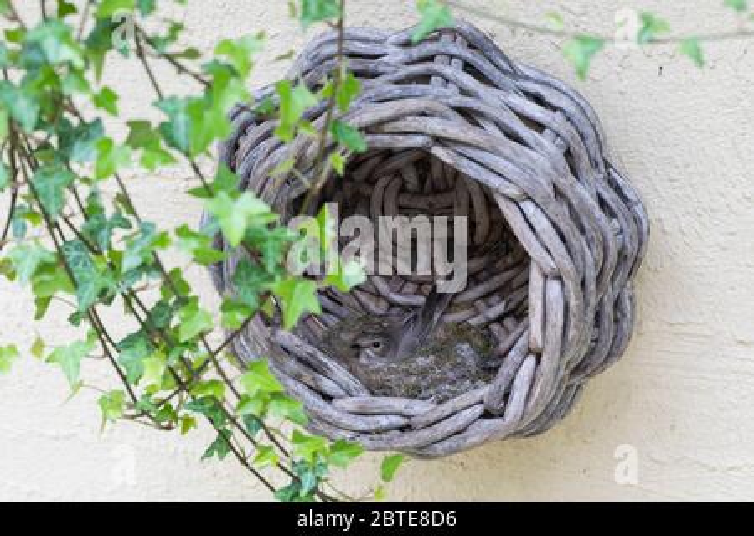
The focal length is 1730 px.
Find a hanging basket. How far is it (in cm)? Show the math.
Pixel: (515, 235)
Endpoints: (401, 34), (515, 436)
Size in the image = sqrt((515 - 401)^2 + (436 - 34)^2) = 418 px
Physical size: about 37.2 cm
Distance from the camera = focal length * physical size / size in the image = 1730 * 37.2 / 418 = 154.0 cm
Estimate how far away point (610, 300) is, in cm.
157.0
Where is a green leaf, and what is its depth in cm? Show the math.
Pixel: (238, 215)
Endpoints: (210, 213), (275, 216)
Size in the image = sqrt((275 - 210)^2 + (216 - 213)^2) = 65 px
Physical size: about 4.7 cm
Distance from the camera = focal length * physical size / size in the image = 1730 * 4.7 / 65 = 125.1 cm
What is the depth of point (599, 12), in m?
1.68
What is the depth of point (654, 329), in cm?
171.8
